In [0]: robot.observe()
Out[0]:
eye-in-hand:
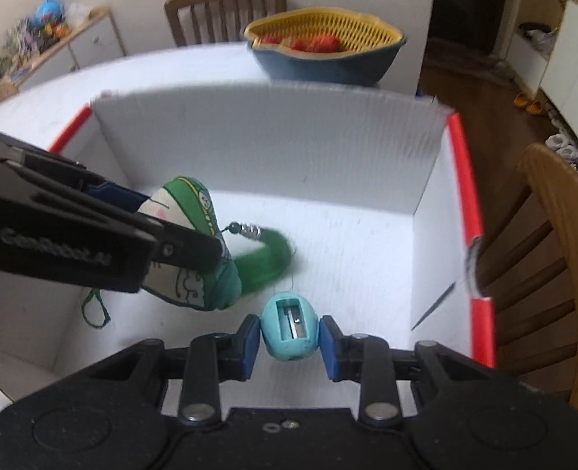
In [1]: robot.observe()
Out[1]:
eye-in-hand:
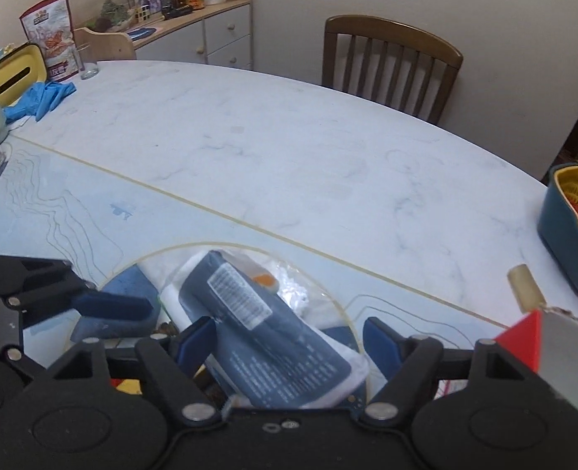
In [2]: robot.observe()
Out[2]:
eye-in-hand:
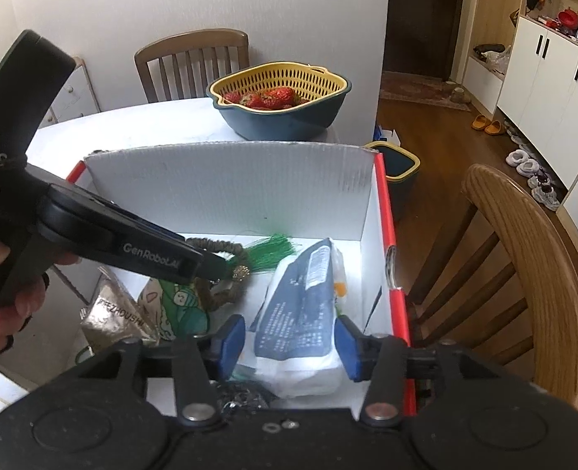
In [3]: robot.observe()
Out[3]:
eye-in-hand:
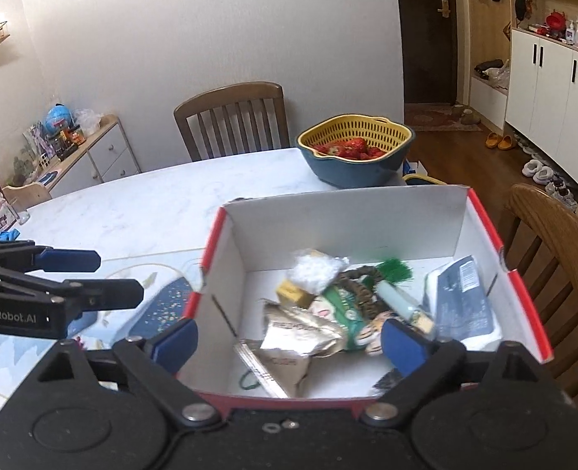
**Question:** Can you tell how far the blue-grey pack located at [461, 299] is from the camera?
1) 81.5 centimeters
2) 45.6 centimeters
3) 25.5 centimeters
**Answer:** 3

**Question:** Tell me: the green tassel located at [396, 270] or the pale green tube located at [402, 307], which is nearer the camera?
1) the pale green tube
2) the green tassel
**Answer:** 1

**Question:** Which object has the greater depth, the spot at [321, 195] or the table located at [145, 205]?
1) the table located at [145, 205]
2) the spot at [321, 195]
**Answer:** 1

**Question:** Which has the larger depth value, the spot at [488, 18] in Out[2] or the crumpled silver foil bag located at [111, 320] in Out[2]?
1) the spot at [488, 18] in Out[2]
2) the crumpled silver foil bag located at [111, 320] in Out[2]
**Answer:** 1

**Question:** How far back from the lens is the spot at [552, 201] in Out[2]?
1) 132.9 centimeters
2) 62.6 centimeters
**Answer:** 1

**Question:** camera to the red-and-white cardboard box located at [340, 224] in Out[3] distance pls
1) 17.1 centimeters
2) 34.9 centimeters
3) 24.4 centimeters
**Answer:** 2

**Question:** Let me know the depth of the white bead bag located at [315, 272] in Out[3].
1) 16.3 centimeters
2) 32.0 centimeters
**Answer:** 2

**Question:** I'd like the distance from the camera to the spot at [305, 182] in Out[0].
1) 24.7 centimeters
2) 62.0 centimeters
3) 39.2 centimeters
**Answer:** 1

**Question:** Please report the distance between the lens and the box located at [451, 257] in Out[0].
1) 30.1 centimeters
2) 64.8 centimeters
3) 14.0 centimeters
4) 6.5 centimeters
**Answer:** 3

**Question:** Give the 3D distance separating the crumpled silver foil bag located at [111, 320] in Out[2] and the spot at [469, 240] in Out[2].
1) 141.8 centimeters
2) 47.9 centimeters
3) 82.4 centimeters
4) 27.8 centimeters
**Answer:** 1

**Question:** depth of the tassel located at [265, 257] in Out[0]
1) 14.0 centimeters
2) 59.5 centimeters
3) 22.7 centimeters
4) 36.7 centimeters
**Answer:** 3

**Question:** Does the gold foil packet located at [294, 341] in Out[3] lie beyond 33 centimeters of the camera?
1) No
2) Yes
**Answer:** 1

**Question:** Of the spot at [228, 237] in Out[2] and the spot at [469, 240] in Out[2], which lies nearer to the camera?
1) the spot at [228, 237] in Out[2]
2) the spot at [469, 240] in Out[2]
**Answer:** 1

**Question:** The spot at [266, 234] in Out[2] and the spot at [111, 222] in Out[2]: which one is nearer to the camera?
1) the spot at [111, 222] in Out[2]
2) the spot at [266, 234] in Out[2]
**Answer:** 1

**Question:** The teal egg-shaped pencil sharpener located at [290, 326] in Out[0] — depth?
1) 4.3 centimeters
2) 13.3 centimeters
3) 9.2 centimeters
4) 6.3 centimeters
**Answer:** 2

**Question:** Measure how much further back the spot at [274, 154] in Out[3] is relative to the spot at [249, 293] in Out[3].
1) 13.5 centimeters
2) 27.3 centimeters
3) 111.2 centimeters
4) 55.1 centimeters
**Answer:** 2

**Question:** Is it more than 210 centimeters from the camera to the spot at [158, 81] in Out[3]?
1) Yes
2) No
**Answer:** 2

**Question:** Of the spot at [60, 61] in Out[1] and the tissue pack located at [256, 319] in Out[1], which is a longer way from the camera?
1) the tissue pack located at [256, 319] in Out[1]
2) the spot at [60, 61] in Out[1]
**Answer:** 2

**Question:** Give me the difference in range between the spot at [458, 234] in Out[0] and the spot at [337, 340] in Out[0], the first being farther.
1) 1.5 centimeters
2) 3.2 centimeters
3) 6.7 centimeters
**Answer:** 2

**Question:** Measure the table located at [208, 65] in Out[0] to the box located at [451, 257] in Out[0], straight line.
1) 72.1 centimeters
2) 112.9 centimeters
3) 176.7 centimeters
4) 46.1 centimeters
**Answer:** 4

